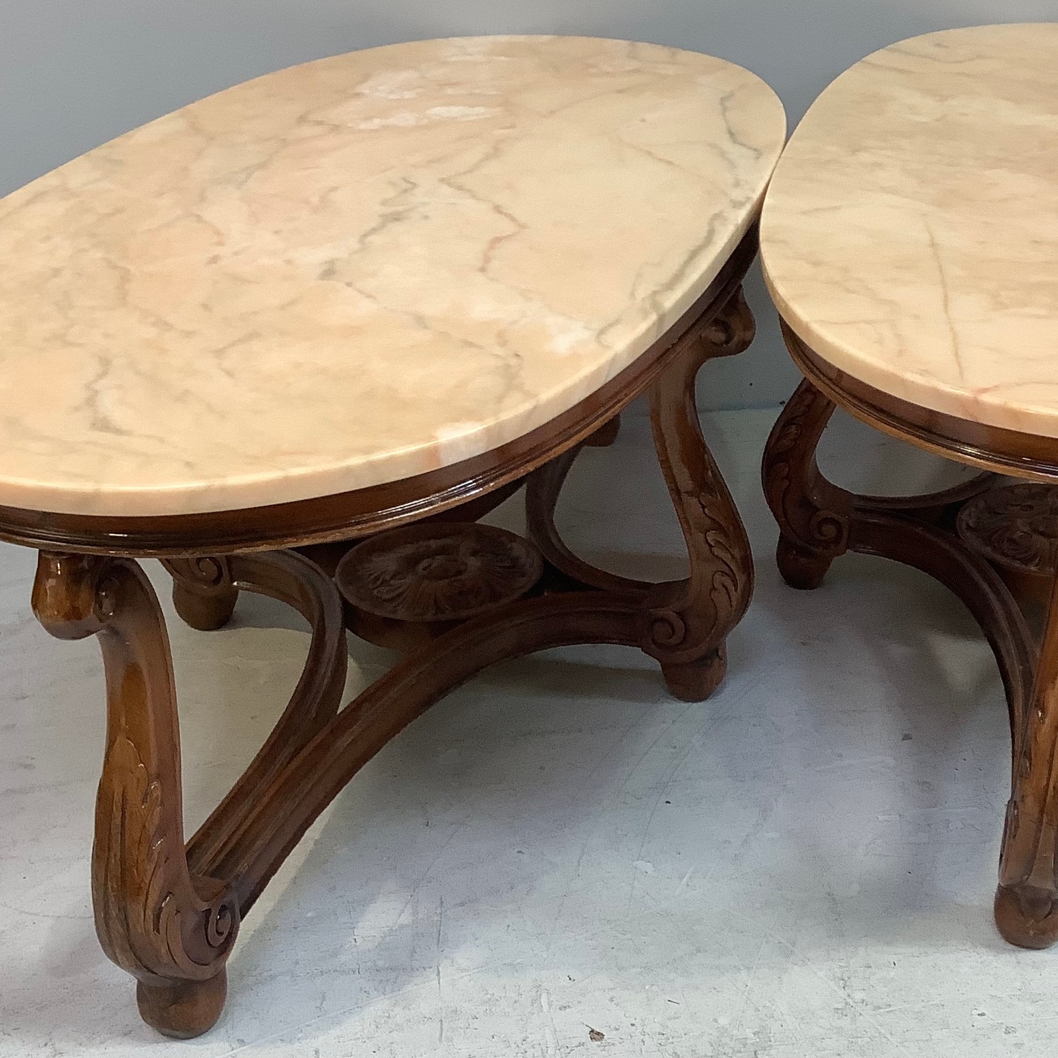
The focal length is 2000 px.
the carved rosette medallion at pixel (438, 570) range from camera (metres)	1.78
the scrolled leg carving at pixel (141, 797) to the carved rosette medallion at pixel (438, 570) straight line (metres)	0.49
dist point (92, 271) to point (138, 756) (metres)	0.34
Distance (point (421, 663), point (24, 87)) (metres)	0.76
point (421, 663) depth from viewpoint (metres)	1.65
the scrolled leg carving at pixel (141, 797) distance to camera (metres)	1.34
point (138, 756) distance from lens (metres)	1.33
